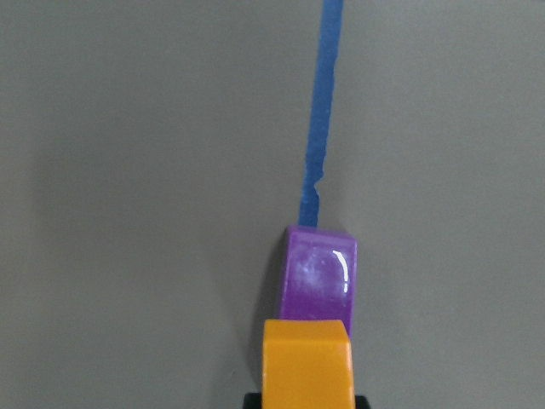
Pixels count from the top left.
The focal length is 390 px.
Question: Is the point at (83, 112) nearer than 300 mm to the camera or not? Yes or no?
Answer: Yes.

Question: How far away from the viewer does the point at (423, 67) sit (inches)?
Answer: 7.4 in.

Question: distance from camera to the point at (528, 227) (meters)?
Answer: 0.196 m.

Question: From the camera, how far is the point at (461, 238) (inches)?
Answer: 7.7 in.

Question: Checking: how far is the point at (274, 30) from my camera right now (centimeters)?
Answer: 18.6 cm.

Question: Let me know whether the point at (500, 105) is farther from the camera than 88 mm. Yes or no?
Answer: Yes.

